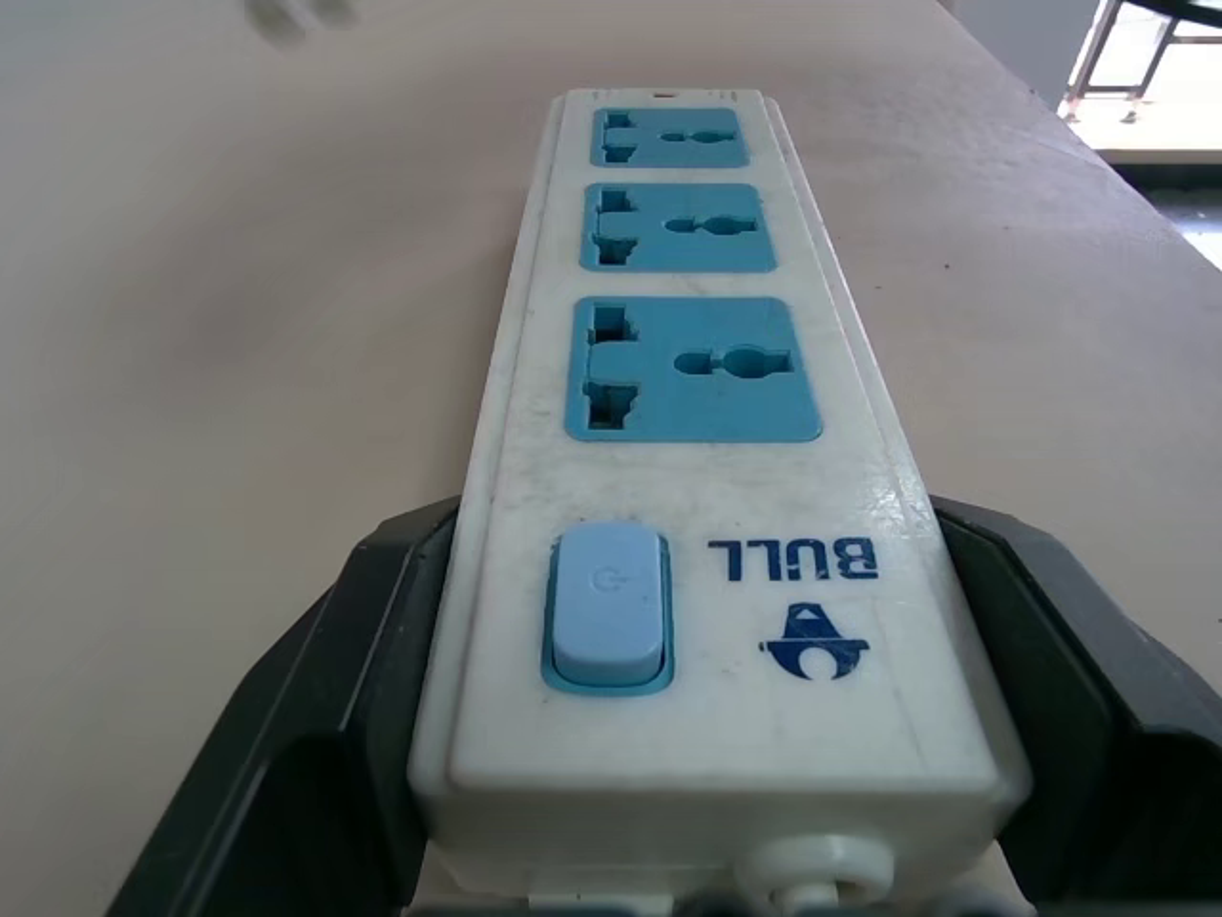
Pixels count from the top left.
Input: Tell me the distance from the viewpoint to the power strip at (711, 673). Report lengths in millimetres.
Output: 71 millimetres
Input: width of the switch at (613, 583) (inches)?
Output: 0.4 inches
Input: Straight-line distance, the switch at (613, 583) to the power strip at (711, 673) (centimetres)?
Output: 1.3 centimetres
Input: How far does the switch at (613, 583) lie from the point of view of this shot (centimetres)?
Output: 7.4 centimetres
